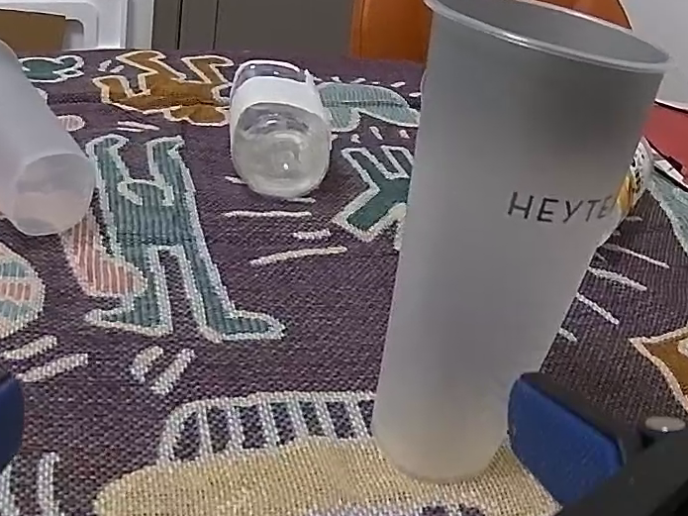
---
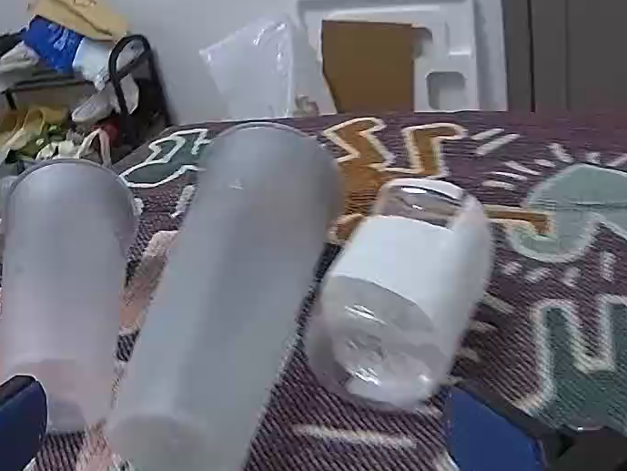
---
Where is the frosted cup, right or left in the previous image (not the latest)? right
